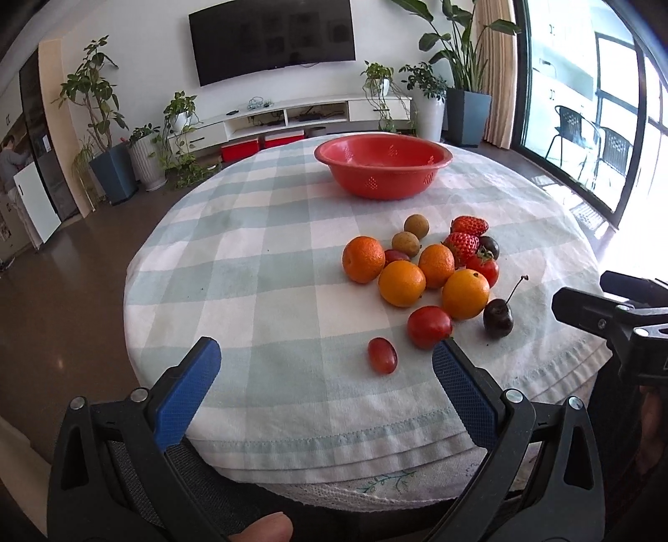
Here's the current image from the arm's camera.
Prompt: Let me know the depth of point (x=399, y=271). Use inches.
Response: 7.6 inches

Prompt: Let me know the depth of point (x=436, y=253). Use inches.
Response: 7.9 inches

Prompt: Let me know the depth of point (x=341, y=272). Use inches.
Response: 9.5 inches

Prompt: Let me know the depth of point (x=369, y=454). Use inches.
Response: 4.6 inches

